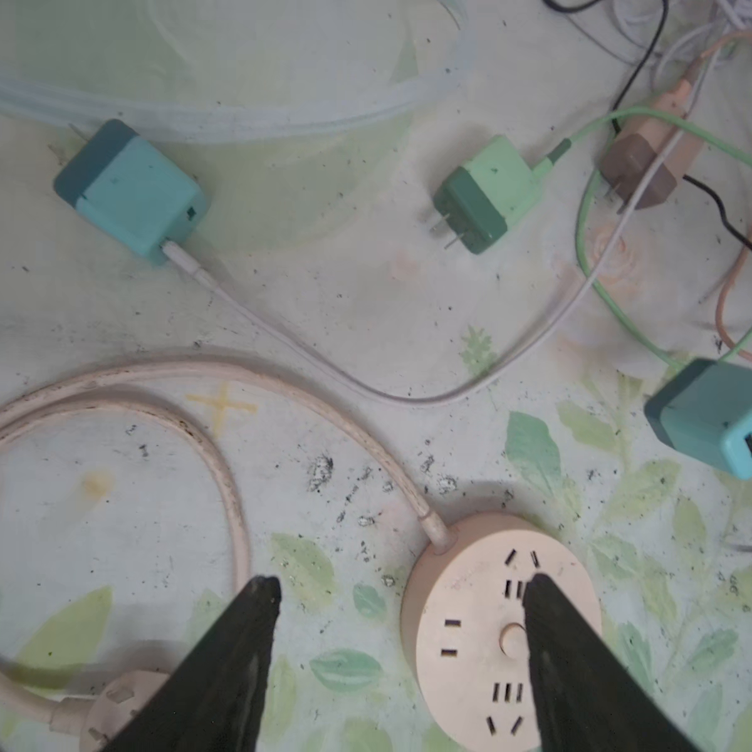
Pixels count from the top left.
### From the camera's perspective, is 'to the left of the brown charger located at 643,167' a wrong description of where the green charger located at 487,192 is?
no

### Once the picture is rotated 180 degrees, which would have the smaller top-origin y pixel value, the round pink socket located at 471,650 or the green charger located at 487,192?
the round pink socket

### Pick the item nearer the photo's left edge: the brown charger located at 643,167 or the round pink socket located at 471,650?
the round pink socket

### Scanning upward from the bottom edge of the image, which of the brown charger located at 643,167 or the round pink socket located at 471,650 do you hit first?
the round pink socket

